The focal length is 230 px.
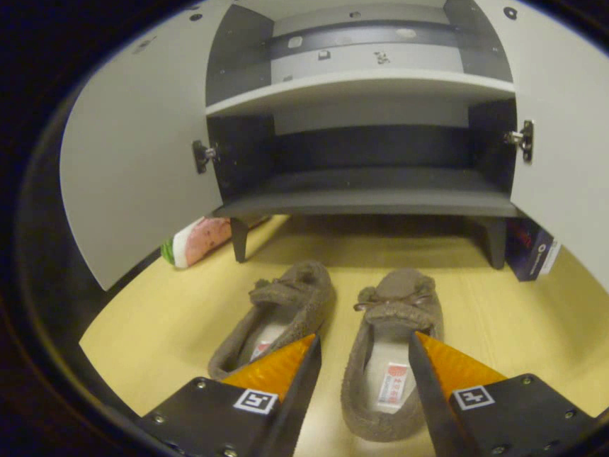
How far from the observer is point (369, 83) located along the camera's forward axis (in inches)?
9.53

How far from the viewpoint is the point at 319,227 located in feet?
1.66

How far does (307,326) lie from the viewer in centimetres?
20.9

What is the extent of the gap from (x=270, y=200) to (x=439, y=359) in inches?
12.68

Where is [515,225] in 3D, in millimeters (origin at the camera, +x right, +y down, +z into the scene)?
(315, -13, 233)

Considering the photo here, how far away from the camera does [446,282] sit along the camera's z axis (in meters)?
0.27

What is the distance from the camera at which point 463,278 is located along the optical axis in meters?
0.27

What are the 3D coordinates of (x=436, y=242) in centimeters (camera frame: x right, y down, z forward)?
(24.2, 2.8, 36.7)

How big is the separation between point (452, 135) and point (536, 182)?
0.34 meters

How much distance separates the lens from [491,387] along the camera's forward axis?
4.3 centimetres

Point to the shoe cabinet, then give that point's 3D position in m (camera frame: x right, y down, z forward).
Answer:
(368, 196), at (0.087, -0.051, 0.302)

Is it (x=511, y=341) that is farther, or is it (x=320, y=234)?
(x=320, y=234)

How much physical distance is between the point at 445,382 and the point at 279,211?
0.954 feet

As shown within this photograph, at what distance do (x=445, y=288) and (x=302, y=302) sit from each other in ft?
0.67

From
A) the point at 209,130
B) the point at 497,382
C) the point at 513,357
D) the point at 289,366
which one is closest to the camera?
the point at 497,382

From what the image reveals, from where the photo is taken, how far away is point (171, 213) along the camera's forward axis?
27.9cm

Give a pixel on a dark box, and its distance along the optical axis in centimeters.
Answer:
[531, 249], 19.1 centimeters

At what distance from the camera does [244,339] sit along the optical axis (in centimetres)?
21.4

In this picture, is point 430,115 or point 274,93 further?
point 430,115
